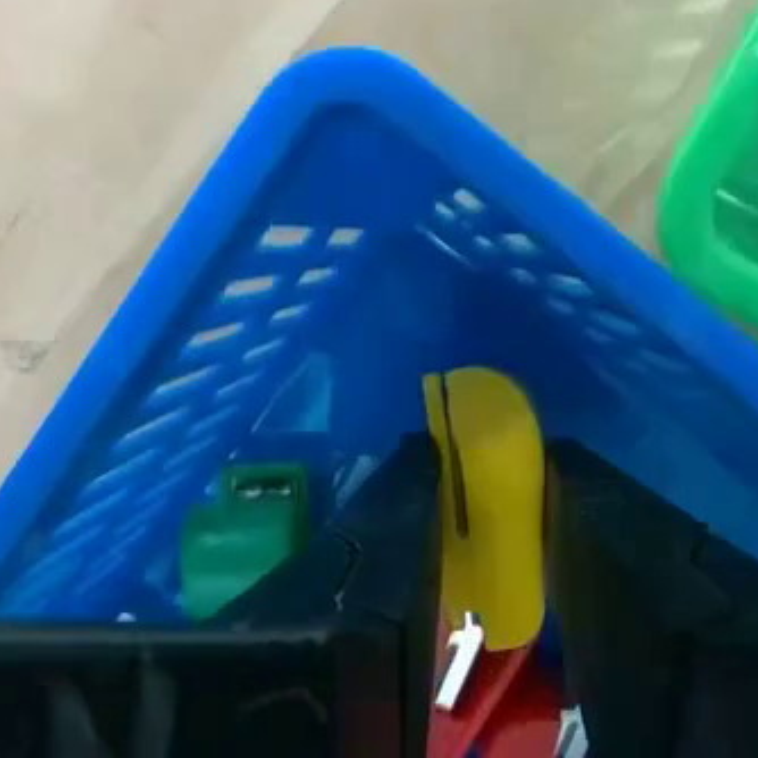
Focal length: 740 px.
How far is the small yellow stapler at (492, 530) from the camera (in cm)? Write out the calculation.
Real size: about 3.9 cm
Opposite edges: (480, 369), (502, 649)
Apparent size = sqrt((502 - 480)^2 + (649 - 369)^2) = 281 px
Distance = focal length * real size / apparent size = 740 * 3.9 / 281 = 10.3 cm
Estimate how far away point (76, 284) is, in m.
0.127
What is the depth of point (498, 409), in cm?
10.2
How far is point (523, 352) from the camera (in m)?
0.126
